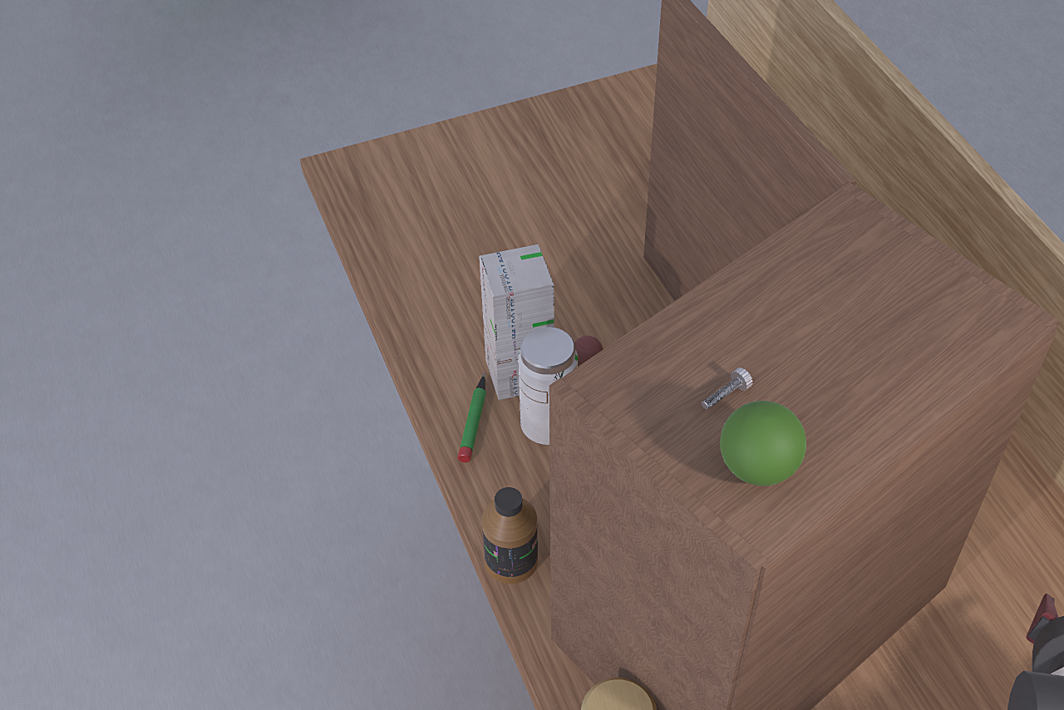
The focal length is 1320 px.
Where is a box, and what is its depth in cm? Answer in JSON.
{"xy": [513, 309], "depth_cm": 155.4}
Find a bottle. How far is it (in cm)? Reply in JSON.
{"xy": [509, 537], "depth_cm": 143.3}
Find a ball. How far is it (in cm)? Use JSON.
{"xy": [587, 347], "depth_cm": 168.0}
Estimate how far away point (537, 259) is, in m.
1.56
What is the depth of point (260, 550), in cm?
240.9
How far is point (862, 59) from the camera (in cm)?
170.6
